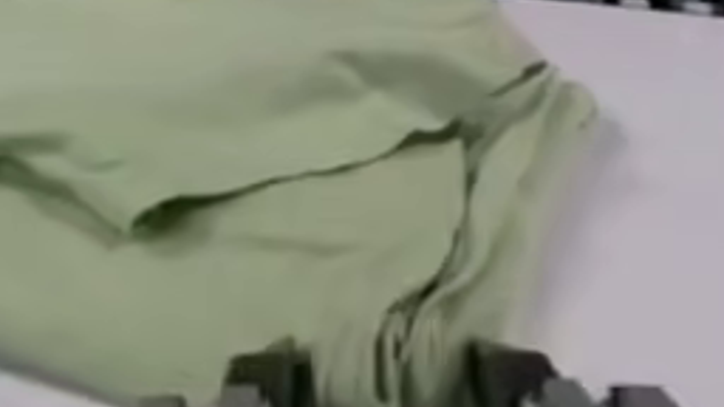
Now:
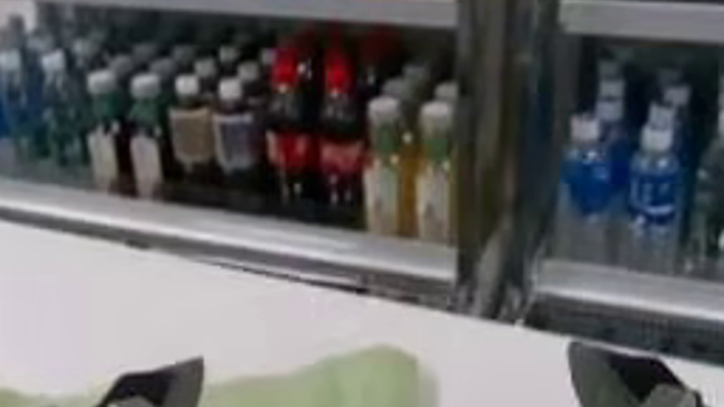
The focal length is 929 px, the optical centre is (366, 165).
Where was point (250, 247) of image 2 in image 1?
hidden
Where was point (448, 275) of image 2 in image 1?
hidden
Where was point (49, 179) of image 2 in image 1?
out of view
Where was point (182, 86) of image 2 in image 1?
out of view
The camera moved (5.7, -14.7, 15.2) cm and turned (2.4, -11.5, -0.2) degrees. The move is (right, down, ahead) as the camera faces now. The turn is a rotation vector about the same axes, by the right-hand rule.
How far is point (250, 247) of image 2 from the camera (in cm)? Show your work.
Match in image 1: hidden, so can't triangulate
Depth ≈ 123.5 cm
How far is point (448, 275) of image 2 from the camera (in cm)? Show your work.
Match in image 1: hidden, so can't triangulate
Depth ≈ 115.8 cm
